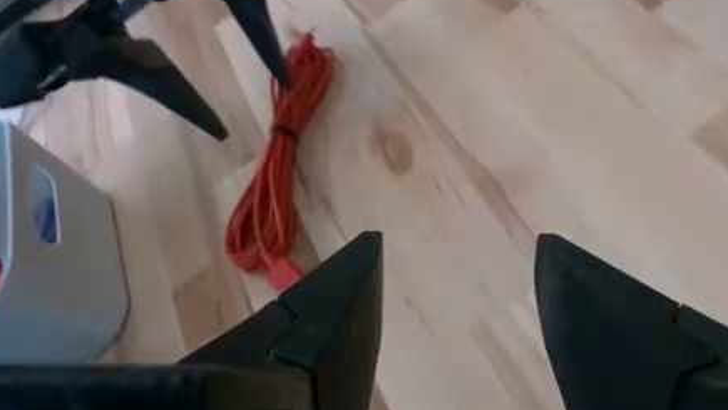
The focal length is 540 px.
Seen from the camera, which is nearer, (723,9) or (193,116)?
(723,9)

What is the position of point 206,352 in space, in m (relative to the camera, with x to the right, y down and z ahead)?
(-0.018, 0.017, 0.066)

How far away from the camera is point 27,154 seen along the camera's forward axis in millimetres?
325

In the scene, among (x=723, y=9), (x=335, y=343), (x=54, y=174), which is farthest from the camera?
(x=54, y=174)

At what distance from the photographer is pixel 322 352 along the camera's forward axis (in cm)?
6.6

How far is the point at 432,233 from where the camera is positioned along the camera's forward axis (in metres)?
0.27

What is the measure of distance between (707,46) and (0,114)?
550 mm

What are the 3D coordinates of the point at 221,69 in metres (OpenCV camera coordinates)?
(-0.103, -0.099, 0.402)

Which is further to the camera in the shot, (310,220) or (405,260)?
(310,220)

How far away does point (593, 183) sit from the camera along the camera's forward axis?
246mm

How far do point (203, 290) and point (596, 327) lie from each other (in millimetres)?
274

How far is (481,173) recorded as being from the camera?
0.27 m

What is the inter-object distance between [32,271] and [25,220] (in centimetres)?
3.0

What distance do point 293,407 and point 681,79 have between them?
0.26 meters

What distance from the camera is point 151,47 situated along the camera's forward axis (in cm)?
31.0

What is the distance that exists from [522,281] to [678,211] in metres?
0.07

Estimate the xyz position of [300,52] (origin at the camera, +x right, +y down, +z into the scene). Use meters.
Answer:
(-0.039, -0.096, 0.342)

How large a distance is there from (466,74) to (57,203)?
0.25 meters

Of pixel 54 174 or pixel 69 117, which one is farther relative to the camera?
pixel 69 117

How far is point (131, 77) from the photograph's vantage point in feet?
0.94

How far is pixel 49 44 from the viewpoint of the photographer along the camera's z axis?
0.28m

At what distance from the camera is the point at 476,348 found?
23.8 centimetres

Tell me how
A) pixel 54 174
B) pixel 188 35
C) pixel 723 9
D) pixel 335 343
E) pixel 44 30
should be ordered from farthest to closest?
pixel 188 35, pixel 54 174, pixel 44 30, pixel 723 9, pixel 335 343
